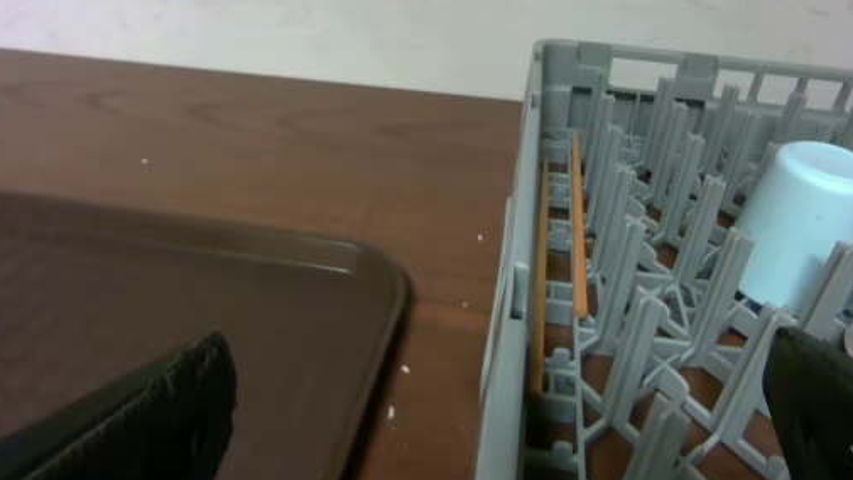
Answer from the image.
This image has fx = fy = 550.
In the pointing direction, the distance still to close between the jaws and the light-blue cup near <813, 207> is 187 mm.
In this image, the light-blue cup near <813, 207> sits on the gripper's right.
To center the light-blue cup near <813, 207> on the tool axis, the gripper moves 173 mm right and 64 mm down.
